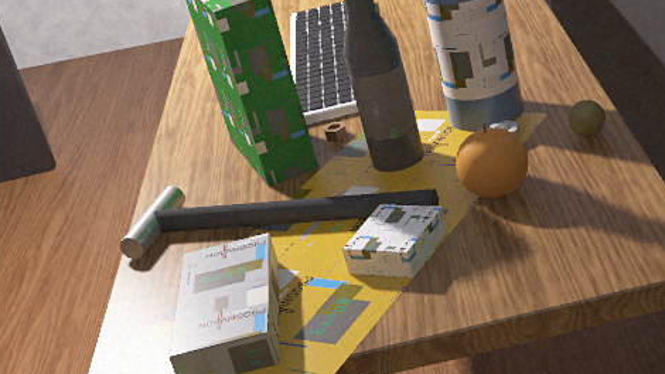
Prompt: How far does the camera sit from the bottle at pixel (377, 75)? Tell me briefly.
Response: About 118.9 cm.

Prompt: How big is the depth gap between the ball at pixel (586, 118) and the box at pixel (227, 312)? Tell me briefly.
Response: 17.6 cm farther.

Prompt: Using depth, how far is the bottle at pixel (377, 75) from the ball at pixel (586, 118)? Tell me briefly.
Response: Looks like 22.6 cm.

Prompt: Need the closer of point (313, 46) and point (558, 174) to the camera. Tell me briefly.
Response: Point (558, 174).

